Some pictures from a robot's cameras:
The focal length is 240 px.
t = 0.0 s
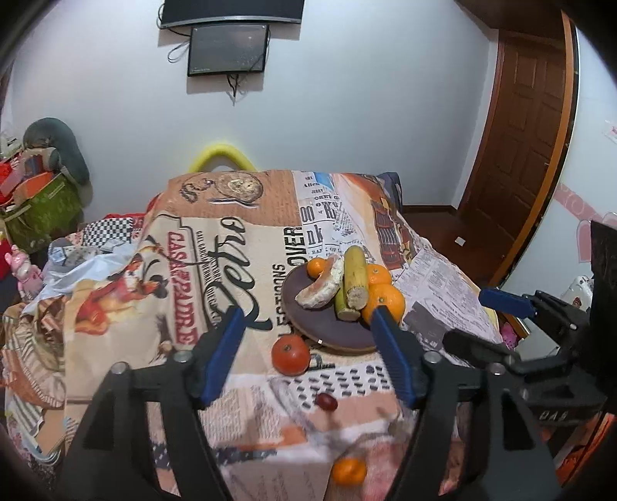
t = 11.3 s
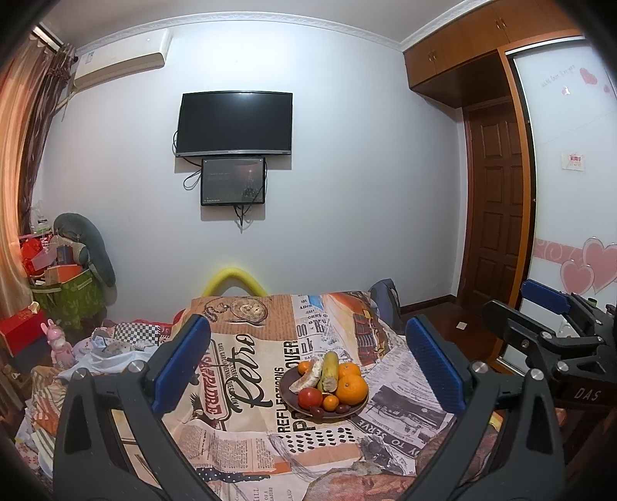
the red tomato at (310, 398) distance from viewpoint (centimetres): 38.4
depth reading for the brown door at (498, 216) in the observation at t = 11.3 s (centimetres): 157.0
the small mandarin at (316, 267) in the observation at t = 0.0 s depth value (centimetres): 38.9
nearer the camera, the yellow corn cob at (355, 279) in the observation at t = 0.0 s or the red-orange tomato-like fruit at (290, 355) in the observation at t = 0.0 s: red-orange tomato-like fruit
